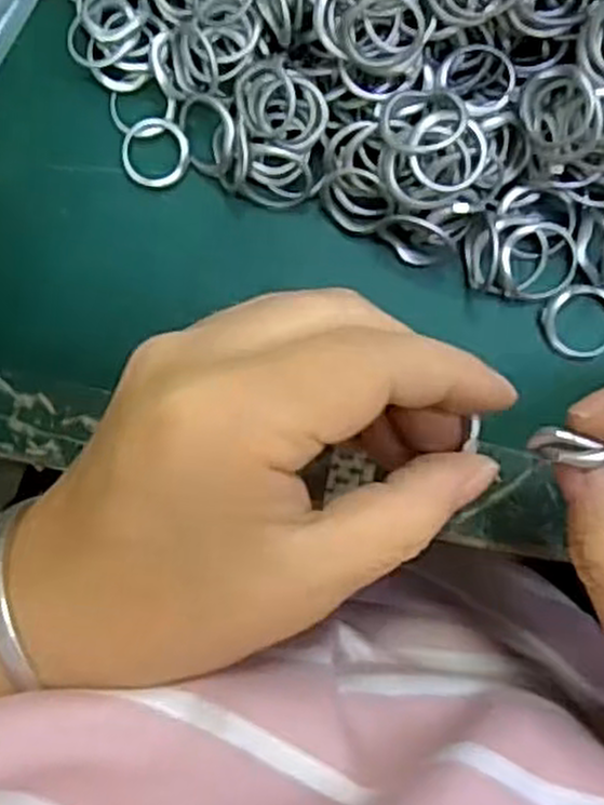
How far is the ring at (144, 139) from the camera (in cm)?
24.7
